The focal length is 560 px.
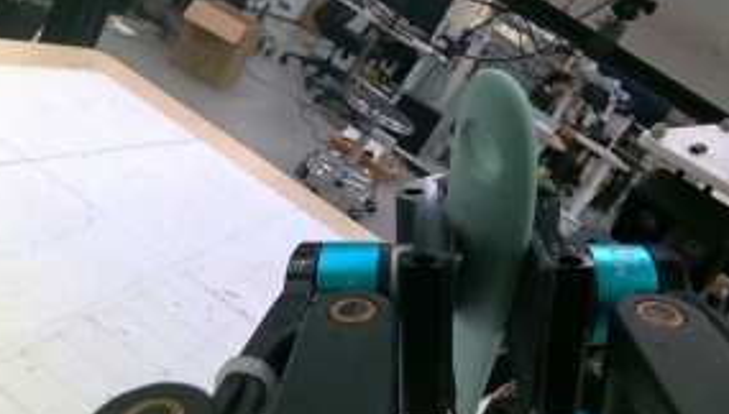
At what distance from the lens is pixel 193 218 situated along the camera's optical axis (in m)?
0.436

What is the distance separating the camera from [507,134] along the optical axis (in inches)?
3.21

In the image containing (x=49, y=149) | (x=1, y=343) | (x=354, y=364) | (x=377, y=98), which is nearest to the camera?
(x=354, y=364)

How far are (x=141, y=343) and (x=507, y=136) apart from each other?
273 mm

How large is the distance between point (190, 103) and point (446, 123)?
1691 millimetres

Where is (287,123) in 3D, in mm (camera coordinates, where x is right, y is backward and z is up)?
(-405, -3050, 449)

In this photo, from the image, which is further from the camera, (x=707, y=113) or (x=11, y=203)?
(x=707, y=113)

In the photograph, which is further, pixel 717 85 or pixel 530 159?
pixel 717 85

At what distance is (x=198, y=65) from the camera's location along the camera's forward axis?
2860 mm

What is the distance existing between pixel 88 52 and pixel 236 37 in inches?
87.93

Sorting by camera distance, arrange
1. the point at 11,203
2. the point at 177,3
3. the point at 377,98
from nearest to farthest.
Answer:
the point at 11,203 < the point at 377,98 < the point at 177,3

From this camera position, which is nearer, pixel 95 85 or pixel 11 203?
pixel 11 203

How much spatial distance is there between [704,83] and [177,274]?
17.231ft

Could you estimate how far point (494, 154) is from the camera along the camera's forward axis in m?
0.084

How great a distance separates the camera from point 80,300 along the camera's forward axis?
12.12 inches

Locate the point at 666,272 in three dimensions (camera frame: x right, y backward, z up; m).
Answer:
(0.045, -0.079, -0.010)

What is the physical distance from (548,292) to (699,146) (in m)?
0.158

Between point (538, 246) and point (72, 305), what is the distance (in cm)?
28.4

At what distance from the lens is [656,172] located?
0.197 metres

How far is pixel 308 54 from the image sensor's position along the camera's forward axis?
13.140ft

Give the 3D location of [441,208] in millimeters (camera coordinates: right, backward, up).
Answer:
(14, -99, 0)

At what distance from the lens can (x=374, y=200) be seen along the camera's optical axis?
2626 mm

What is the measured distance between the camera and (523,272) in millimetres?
86
